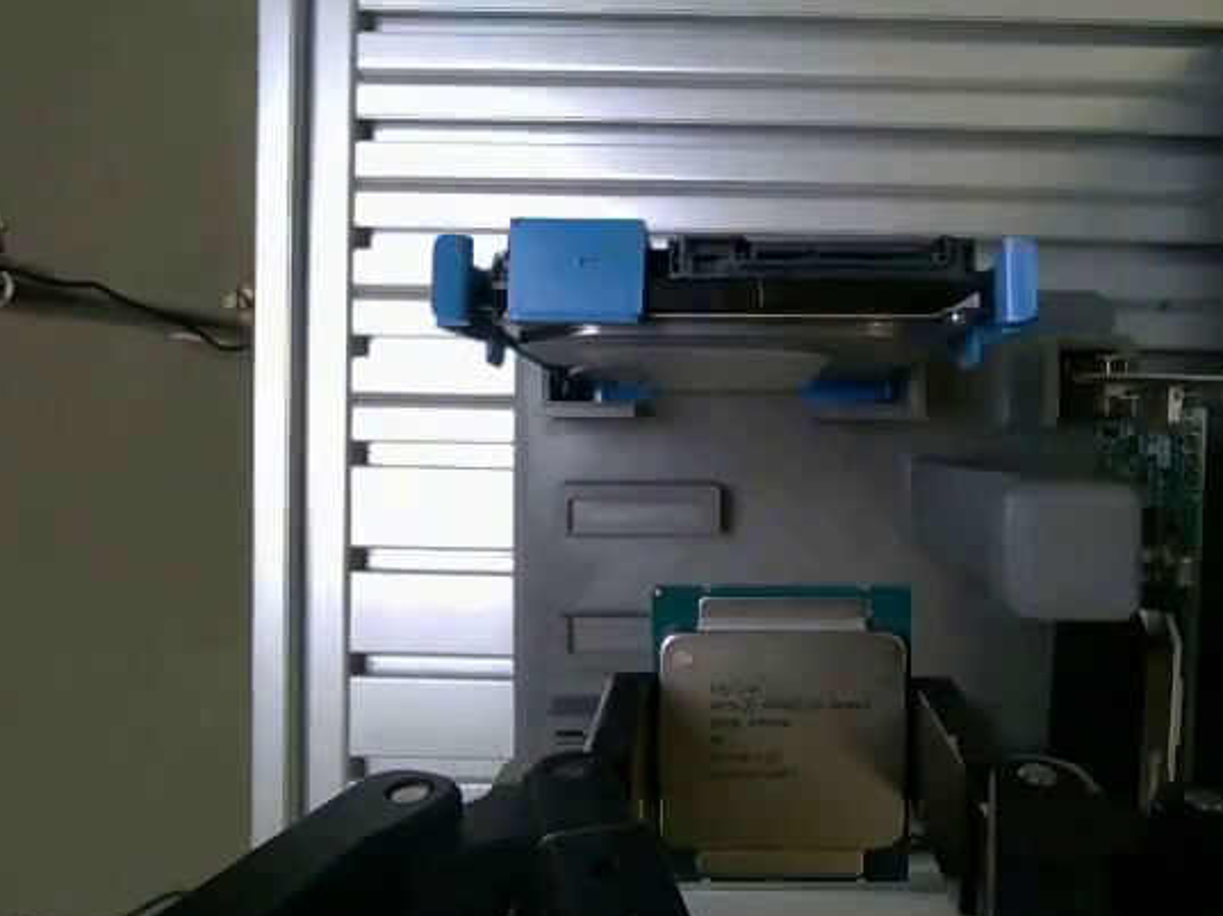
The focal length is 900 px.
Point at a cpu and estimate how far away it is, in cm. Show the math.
Location: (782, 737)
Edge pixels: (781, 589), (781, 876)
Span in pixels = 876 − 589 = 287 px
True span ≈ 4.5 cm
Distance = focal length × true span / span in pixels = 900 × 4.5 / 287 = 14.1 cm
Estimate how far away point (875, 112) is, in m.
0.326
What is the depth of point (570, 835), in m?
0.089
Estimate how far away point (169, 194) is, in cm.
113.8
